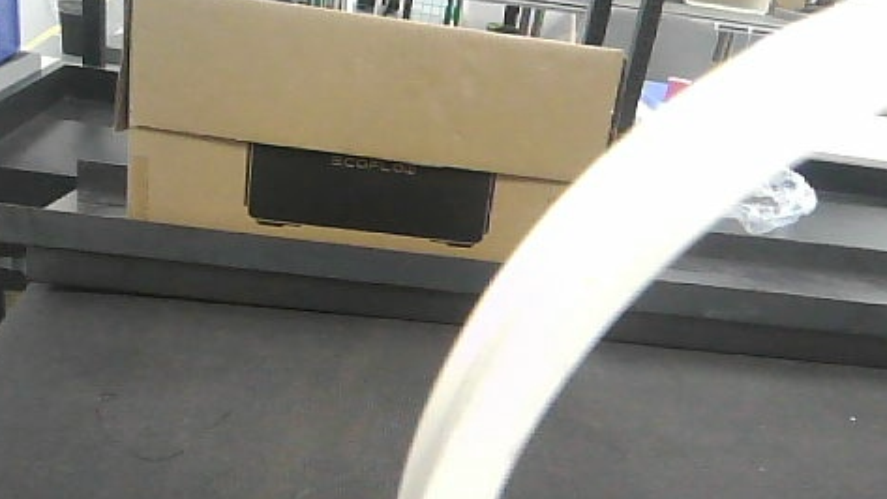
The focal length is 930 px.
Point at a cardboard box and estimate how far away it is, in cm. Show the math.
Location: (359, 128)
Edges: (346, 242), (378, 17)
Size in pixels = sqrt((378 - 346)**2 + (242 - 17)**2) = 227 px
Physical size ~ 21.1 cm
Distance = focal length * physical size / size in pixels = 930 * 21.1 / 227 = 86.4 cm
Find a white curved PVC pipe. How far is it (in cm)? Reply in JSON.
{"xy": [846, 62], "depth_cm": 8.0}
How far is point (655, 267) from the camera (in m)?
0.085
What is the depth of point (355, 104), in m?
0.864
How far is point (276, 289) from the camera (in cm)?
91.6
